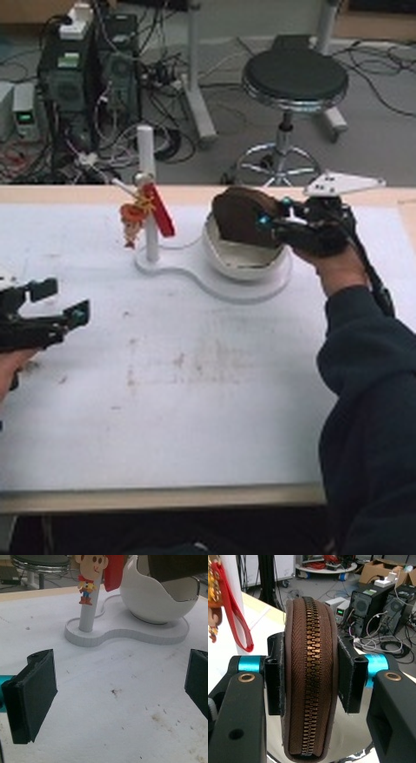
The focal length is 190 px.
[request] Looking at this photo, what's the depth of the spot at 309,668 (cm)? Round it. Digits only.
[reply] 9
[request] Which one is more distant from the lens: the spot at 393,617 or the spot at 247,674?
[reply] spot at 393,617
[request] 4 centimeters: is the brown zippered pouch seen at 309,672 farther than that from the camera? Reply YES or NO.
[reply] YES
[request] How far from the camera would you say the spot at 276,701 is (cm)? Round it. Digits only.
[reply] 9
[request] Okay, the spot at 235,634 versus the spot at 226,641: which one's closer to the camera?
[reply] spot at 235,634
